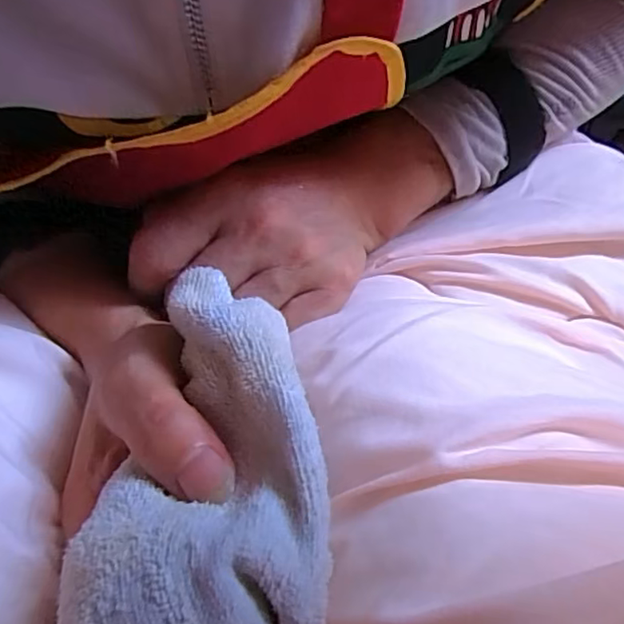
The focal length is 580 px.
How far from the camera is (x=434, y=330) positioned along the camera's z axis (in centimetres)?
21.1

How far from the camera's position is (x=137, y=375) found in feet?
0.566

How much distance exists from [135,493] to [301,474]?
47 mm

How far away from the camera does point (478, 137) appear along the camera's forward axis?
28.2 centimetres

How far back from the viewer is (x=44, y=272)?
0.245 metres

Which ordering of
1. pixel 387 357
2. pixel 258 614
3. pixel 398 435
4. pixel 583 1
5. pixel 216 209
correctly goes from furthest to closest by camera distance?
pixel 583 1 → pixel 216 209 → pixel 387 357 → pixel 398 435 → pixel 258 614

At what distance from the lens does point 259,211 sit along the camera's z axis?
22.1cm

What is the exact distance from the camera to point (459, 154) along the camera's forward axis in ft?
0.908

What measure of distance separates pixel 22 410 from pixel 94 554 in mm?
84

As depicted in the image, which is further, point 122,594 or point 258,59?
point 258,59

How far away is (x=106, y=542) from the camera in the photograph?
0.127m

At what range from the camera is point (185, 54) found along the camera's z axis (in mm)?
190

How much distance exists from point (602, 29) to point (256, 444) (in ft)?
0.856

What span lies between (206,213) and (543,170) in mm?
190

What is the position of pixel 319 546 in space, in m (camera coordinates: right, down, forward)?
(0.002, 0.052, 0.122)

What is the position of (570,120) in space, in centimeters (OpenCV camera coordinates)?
(13.1, -9.5, 30.1)

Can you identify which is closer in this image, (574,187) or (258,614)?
(258,614)

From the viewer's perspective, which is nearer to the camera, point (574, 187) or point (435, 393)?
point (435, 393)

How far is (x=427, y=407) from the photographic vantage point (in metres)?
0.183

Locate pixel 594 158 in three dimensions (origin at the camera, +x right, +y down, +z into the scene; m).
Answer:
(0.158, -0.084, 0.329)

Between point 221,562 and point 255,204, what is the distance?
141mm

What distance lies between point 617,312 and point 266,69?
0.189 meters

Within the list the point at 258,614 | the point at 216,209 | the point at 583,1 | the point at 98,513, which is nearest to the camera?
the point at 258,614
